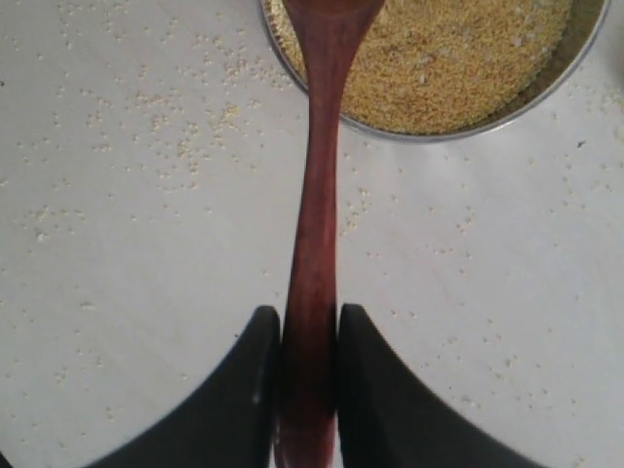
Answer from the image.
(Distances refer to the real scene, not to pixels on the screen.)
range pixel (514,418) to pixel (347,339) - 207 mm
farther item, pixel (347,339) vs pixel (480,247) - pixel (480,247)
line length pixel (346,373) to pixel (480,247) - 183 mm
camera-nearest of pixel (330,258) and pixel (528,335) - pixel (330,258)
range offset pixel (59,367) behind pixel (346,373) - 179 mm
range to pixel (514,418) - 258 mm
